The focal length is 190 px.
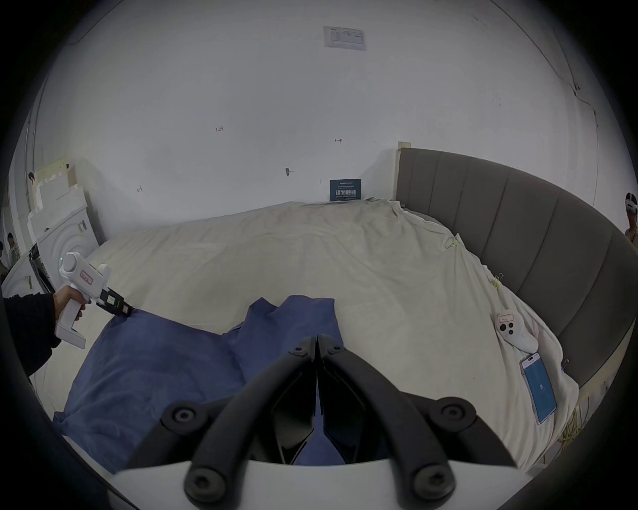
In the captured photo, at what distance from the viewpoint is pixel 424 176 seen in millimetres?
654

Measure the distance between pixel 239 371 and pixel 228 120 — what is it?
104.3 centimetres

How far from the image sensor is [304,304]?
34.7 centimetres

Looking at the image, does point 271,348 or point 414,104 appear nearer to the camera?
point 271,348

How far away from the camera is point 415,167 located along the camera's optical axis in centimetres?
70.5

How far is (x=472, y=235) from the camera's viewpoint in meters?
0.444

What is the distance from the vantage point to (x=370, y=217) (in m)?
0.713

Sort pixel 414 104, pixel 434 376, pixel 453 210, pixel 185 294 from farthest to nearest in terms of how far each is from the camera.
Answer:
pixel 414 104 > pixel 453 210 > pixel 185 294 > pixel 434 376

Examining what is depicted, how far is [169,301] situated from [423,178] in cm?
96.0

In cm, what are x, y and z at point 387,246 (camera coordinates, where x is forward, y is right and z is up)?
(52.0, 19.7, 2.5)

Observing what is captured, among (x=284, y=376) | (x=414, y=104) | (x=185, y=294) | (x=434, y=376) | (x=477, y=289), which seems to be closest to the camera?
(x=284, y=376)

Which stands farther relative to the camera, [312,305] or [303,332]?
[312,305]

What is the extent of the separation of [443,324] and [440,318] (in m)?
0.015

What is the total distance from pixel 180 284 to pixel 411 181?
960 millimetres

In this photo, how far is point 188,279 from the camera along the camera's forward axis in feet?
1.446

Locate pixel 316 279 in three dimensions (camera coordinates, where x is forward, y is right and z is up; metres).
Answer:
(0.425, -0.007, -0.055)

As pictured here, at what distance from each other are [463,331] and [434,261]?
0.713 feet

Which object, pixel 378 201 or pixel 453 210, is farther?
pixel 378 201

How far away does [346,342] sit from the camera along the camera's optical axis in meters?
0.293

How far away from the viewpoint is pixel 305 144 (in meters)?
0.850

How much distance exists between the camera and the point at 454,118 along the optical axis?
79.0 cm

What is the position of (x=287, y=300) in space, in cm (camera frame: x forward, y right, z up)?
(35.2, -6.1, -8.7)

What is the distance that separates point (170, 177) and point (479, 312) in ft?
4.625
